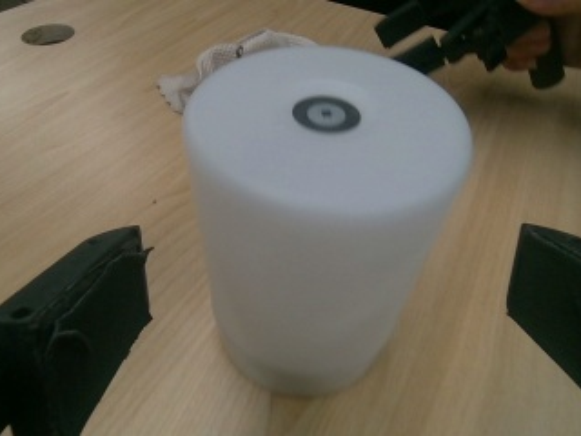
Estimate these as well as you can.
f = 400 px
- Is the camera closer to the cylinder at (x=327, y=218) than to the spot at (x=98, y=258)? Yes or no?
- no
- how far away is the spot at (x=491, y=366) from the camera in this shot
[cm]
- 18.9 cm
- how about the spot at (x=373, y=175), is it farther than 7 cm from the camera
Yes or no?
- yes
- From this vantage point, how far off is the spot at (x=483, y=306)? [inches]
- 8.3 in
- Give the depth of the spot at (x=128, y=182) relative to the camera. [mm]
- 258 mm
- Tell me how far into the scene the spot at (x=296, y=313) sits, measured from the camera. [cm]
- 12.6 cm
